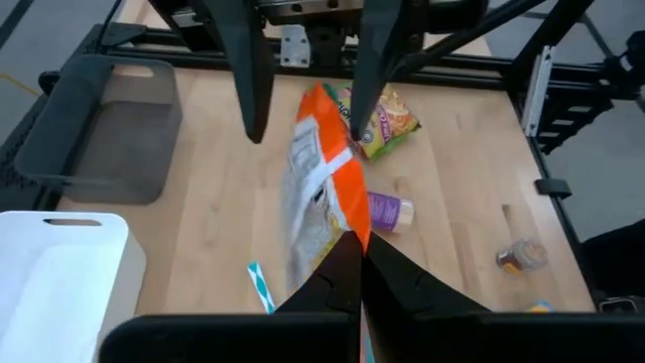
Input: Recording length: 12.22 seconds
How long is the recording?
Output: The recording is 12.22 seconds long.
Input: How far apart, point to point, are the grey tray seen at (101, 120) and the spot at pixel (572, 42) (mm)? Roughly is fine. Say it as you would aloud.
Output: two thousand eight hundred thirty-four millimetres
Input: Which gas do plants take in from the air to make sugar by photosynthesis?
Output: Plants take in carbon dioxide.
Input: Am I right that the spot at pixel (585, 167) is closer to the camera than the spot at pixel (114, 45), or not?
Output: no
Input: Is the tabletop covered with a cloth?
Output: No, the tabletop is bare.
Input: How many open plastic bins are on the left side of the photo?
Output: Two bins.
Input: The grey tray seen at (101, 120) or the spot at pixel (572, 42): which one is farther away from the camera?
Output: the spot at pixel (572, 42)
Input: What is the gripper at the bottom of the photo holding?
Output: It is holding a plastic bag that is partly orange and partly clear.
